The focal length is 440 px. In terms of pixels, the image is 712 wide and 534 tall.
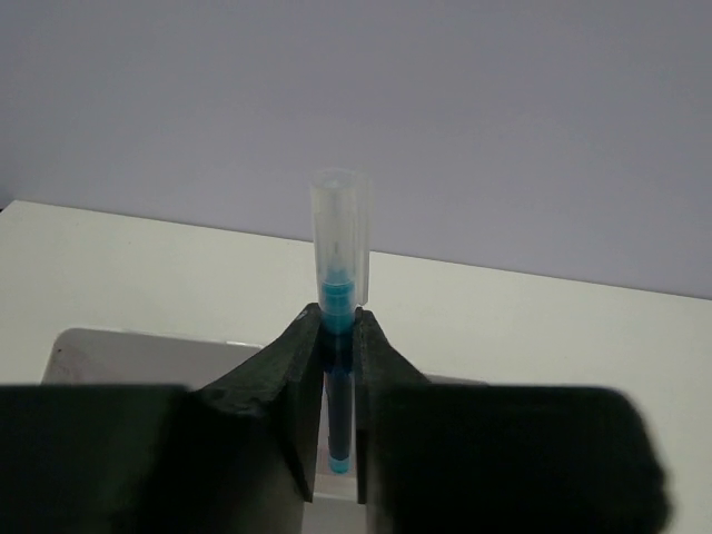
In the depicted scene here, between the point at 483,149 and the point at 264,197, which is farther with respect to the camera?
the point at 264,197

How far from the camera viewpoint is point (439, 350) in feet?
1.170

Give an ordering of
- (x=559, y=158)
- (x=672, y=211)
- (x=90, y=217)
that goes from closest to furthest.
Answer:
(x=559, y=158)
(x=672, y=211)
(x=90, y=217)

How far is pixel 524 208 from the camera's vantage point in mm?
376

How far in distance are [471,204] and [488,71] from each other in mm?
113

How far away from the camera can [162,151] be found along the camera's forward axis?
37.4cm

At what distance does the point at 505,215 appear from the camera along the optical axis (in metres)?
0.383

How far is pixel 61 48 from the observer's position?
31.7 centimetres

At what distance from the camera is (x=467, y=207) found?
382 millimetres

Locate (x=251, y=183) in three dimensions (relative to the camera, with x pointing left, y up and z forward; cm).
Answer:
(9.2, 7.8, 38.8)

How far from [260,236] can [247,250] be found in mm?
24

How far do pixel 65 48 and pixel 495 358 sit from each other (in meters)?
0.405

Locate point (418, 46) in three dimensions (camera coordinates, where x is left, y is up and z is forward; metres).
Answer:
(-0.042, 0.151, 0.291)

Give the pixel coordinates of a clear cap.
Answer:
(338, 261)

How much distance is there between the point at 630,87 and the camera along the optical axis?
295 millimetres

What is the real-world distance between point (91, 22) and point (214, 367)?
273 millimetres

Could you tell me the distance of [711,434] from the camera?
12.84 inches

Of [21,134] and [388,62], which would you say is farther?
[21,134]
